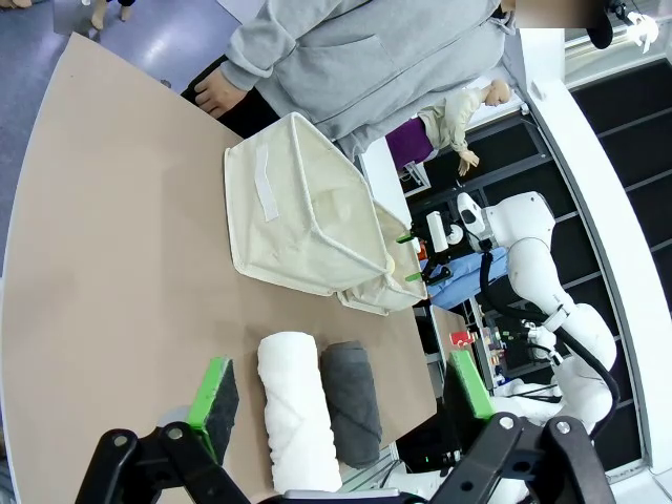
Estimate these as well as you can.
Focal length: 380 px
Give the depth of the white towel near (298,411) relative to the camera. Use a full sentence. The white towel near (298,411) sits 42.7 cm from the camera.
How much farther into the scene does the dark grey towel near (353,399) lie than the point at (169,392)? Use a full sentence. The extra depth of the dark grey towel near (353,399) over the point at (169,392) is 21.9 cm.
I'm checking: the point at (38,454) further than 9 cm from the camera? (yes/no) Yes
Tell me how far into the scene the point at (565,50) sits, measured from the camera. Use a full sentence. The distance between the lens and the point at (565,50) is 324.2 cm.
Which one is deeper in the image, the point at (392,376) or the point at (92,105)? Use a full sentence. Seen from the camera, of the point at (92,105) and the point at (392,376) the further one is the point at (392,376).
